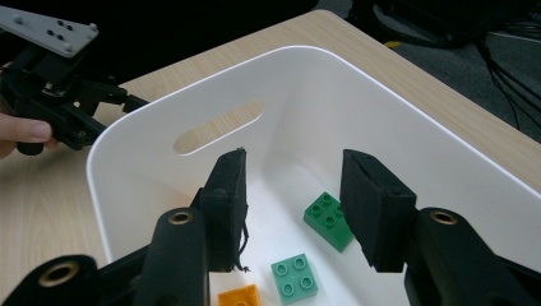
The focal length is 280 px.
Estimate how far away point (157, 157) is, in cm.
20.9
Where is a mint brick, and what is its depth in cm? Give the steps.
Pixel: (294, 274)
Endpoints: (277, 285), (311, 273)
Size in the image = √((311 − 277)² + (285 − 273)²) = 36 px
Actual size ≈ 3.0 cm
Distance = focal length × actual size ÷ size in the image = 280 × 3.0 ÷ 36 = 23.3 cm
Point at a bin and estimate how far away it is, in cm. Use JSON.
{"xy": [383, 101], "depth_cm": 18.4}
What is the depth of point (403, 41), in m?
1.479
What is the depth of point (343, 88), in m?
0.209
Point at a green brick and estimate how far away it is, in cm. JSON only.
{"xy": [328, 221], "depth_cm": 25.6}
